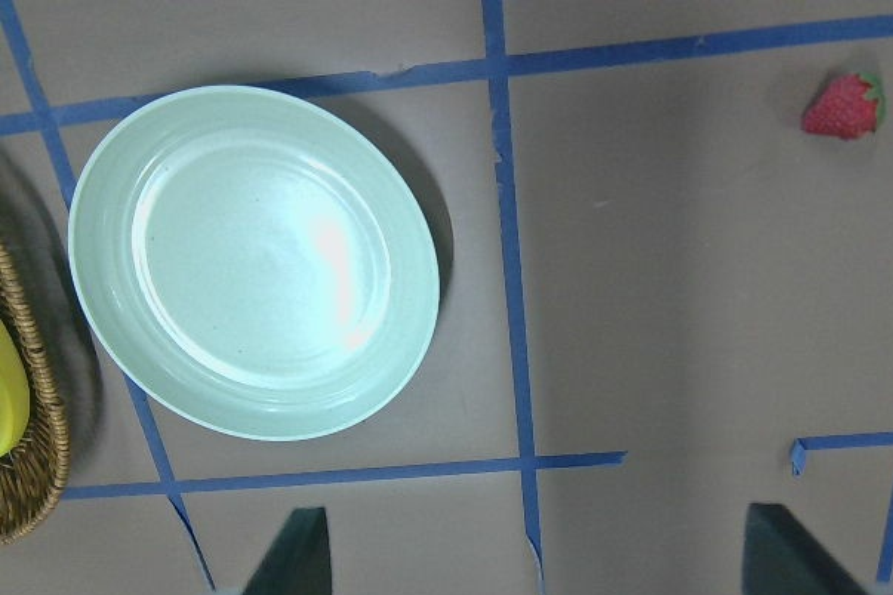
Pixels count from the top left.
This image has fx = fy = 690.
**Question:** As the picture shows it, must the strawberry at pixel [847, 111] be moved right or left so that it lines up with the unmoving gripper?
a. left b. right
**Answer:** a.

**Question:** As the frame is displayed, does the plate at pixel [255, 265] sit down or up from the strawberry at pixel [847, 111]?
a. down b. up
**Answer:** a.

**Question:** Keeping the strawberry at pixel [847, 111] where it is, which way must the plate at pixel [255, 265] be moved to reach it, right or left?
a. right b. left
**Answer:** a.

